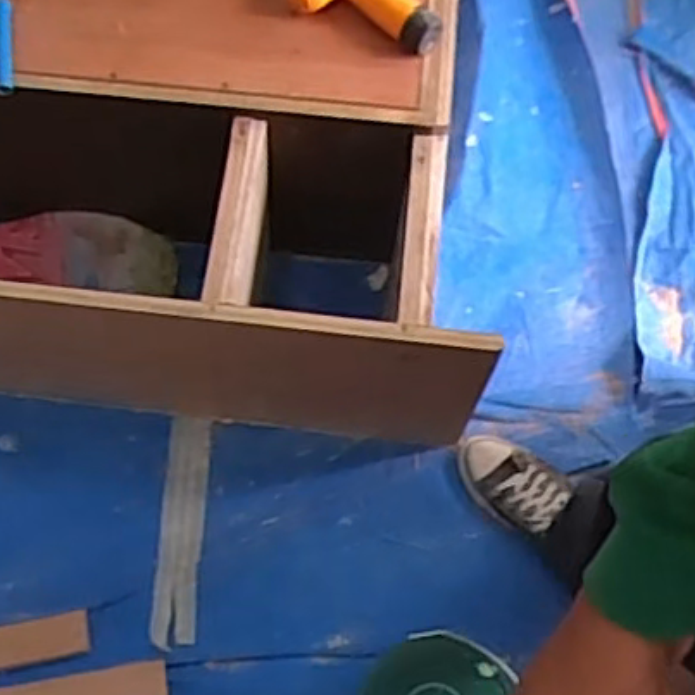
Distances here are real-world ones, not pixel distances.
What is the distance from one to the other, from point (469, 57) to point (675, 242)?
43.5cm

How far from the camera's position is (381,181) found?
1469mm

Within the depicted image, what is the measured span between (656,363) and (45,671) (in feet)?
3.029

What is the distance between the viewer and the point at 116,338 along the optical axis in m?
1.116

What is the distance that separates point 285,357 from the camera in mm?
1112

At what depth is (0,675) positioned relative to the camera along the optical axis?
3.813ft

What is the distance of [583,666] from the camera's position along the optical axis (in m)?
0.453

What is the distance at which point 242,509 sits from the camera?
1.300m

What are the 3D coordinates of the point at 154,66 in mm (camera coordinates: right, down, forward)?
(-237, -345, 1174)

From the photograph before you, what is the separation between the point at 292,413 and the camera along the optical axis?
1.281m

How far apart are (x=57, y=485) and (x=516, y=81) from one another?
0.963 meters

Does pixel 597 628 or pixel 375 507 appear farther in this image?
pixel 375 507

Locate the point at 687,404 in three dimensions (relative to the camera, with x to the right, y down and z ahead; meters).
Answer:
(0.474, 0.080, 1.380)

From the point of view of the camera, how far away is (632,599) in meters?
0.443

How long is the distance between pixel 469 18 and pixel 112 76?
681 millimetres

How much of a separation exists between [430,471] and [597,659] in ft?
2.950

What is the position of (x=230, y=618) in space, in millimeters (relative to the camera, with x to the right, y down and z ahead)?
(-152, 351, 1231)

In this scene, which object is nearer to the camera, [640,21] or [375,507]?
[375,507]

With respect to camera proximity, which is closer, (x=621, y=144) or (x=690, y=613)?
(x=690, y=613)

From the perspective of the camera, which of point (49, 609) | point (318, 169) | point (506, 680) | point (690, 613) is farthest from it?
point (318, 169)

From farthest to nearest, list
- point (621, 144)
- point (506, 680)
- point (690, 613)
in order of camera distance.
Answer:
point (621, 144) → point (506, 680) → point (690, 613)

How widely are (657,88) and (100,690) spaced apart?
1267 millimetres

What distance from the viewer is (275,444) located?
1.339m
